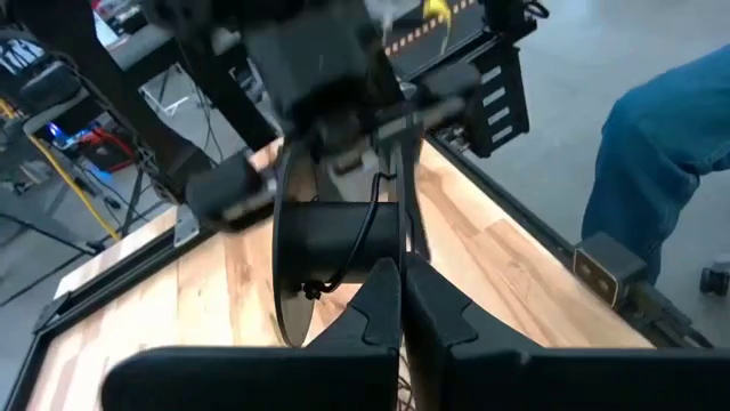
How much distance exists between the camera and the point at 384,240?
12.3 centimetres

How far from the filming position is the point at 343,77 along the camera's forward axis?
173 mm

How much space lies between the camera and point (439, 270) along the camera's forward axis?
405 mm

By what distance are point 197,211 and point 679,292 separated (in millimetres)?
1181

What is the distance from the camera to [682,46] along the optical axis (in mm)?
1460

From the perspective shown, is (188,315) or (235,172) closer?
(235,172)

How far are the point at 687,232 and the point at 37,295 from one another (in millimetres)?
3503

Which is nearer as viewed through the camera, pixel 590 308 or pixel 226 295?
pixel 590 308

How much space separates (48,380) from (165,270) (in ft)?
0.752

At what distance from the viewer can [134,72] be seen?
84.0cm

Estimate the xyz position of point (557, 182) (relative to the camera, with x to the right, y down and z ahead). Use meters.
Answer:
(0.665, -0.095, 1.294)

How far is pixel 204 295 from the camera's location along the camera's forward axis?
0.546m

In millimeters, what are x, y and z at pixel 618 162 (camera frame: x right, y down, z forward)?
(414, -76, 605)

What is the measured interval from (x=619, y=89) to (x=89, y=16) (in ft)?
5.564

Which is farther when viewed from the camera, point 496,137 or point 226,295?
point 496,137

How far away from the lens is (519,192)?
1.331m

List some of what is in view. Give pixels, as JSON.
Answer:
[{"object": "cord", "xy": [372, 208]}]

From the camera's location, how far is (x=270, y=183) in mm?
224
